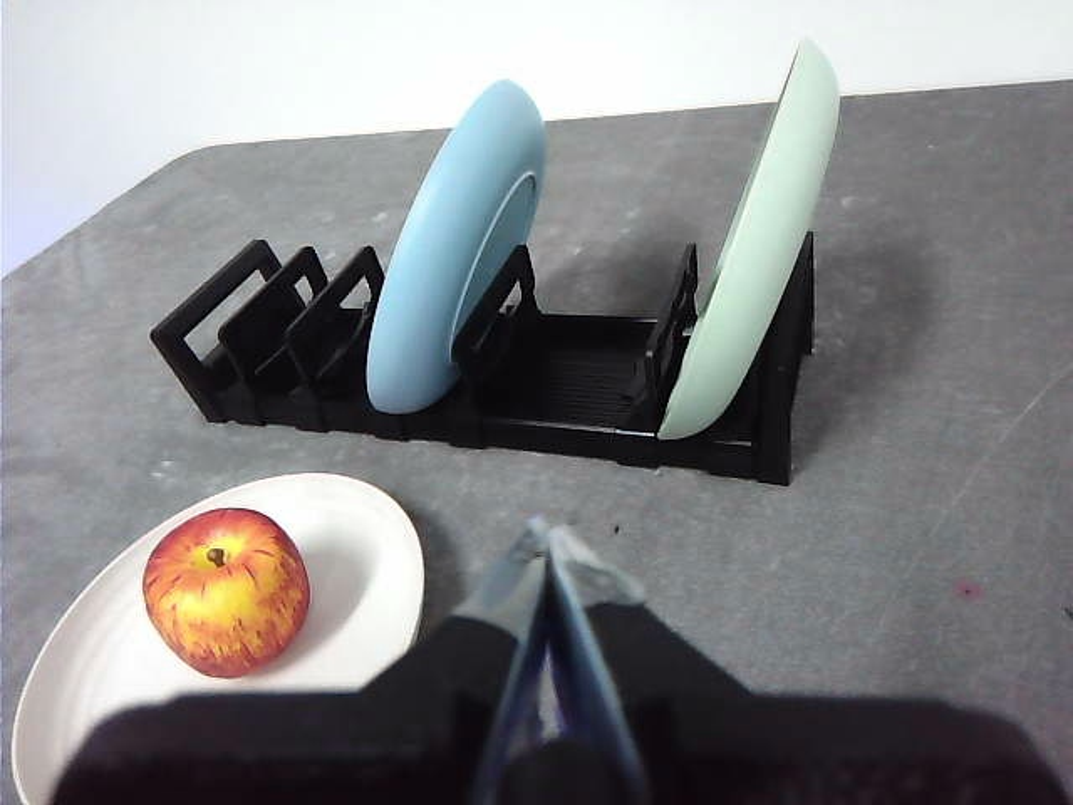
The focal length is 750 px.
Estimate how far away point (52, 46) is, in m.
0.950
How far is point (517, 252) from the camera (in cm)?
47.2
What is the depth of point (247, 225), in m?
0.783
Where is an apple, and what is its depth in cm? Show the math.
Position in the image: (225, 582)
Edge pixels: (181, 525), (275, 656)
Size in pixels = √((275 - 181)² + (656 - 525)²) = 161 px
Actual size ≈ 7.6 cm
Distance = focal length × actual size / size in pixels = 750 × 7.6 / 161 = 35.4 cm
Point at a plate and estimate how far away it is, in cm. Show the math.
Position in the image: (103, 663)
Edge pixels: (23, 689), (416, 542)
Size in pixels = √((416 - 23)² + (689 - 542)²) = 420 px
Actual size ≈ 19.6 cm
Distance = focal length × actual size / size in pixels = 750 × 19.6 / 420 = 35.0 cm
